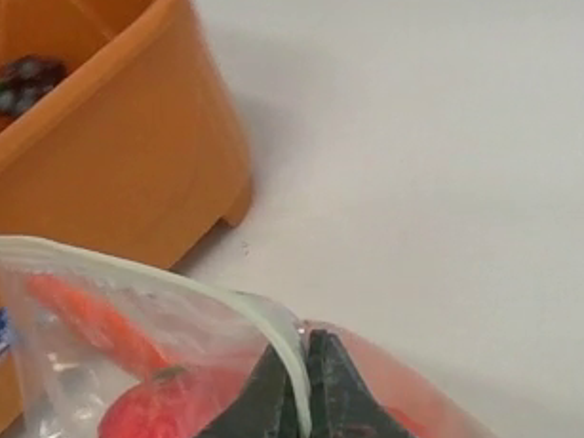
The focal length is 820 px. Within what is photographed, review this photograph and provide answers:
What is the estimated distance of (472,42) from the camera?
1.995 ft

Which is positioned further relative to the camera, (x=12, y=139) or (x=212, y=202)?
(x=212, y=202)

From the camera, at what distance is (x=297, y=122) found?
1.999 feet

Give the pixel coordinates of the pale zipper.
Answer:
[259, 313]

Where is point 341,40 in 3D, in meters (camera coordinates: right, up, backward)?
(0.040, 0.142, -0.666)

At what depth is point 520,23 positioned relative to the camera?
23.74 inches

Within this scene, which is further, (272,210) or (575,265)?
(272,210)

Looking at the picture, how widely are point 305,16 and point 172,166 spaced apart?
287 millimetres

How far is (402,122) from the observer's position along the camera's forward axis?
570 mm

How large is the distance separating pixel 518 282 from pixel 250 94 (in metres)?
0.295

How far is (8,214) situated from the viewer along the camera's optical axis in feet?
1.335

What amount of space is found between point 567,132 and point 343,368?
1.403 ft

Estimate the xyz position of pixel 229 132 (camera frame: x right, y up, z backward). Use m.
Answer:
(-0.038, 0.053, -0.514)

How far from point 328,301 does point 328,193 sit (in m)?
0.092

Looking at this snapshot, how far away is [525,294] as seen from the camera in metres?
0.438

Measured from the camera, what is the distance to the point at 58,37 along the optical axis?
642 mm

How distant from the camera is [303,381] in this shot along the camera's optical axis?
0.117 metres
